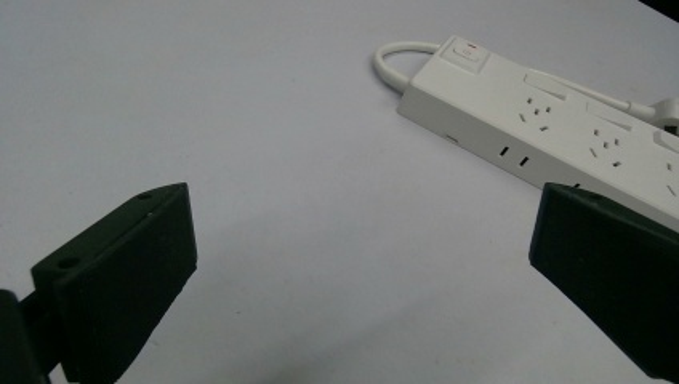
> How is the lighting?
Rather dim, with soft shadows
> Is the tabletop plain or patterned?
Plain
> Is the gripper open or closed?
Wide open
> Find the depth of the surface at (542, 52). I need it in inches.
approximately 13.0 inches
